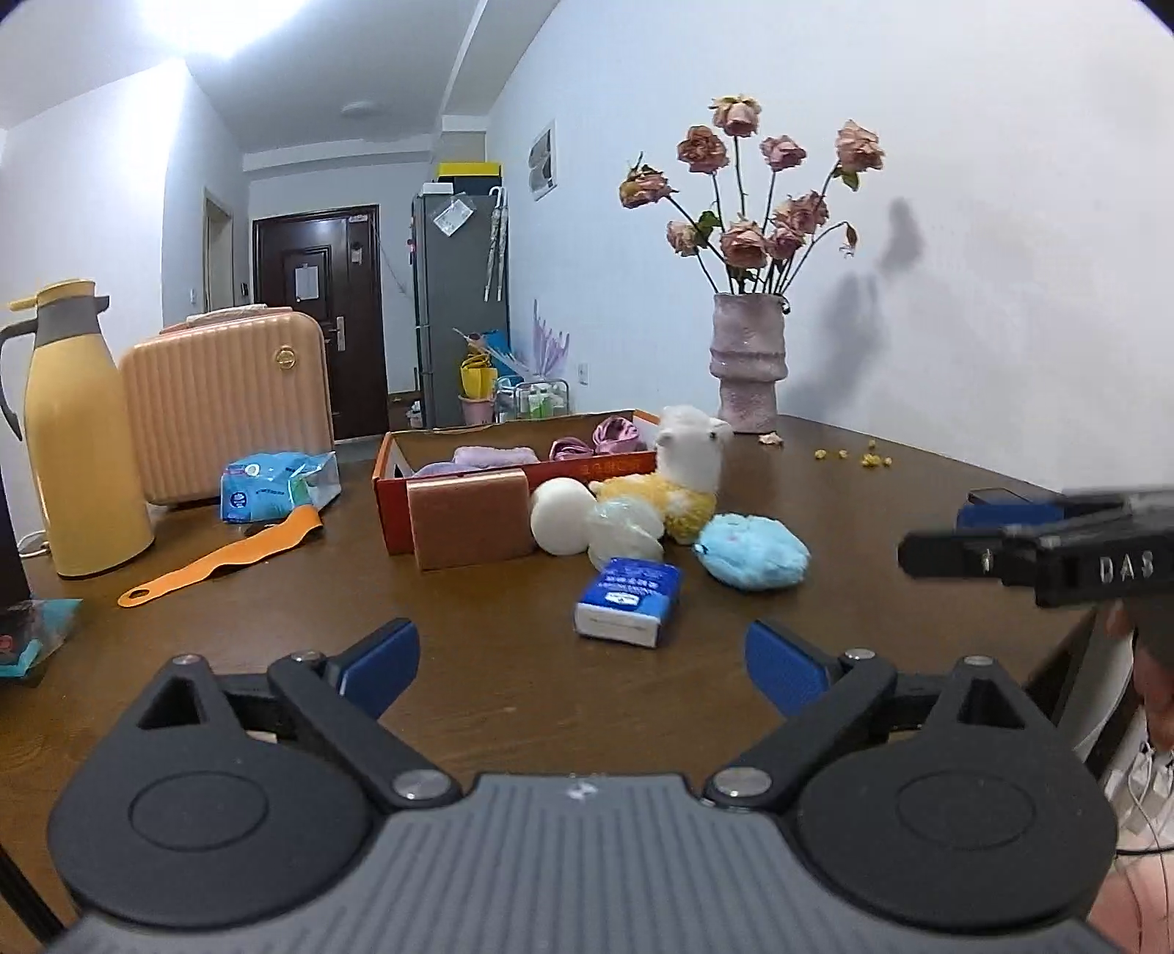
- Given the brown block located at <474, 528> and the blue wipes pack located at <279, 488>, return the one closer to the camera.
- The brown block.
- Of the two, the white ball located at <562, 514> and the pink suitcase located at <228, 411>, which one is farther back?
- The pink suitcase.
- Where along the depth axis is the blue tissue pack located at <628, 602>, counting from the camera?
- 33 cm.
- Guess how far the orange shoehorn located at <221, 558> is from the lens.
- 44 cm.
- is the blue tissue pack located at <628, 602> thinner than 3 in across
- Yes.
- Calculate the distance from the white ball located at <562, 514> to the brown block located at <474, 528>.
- 7 cm.
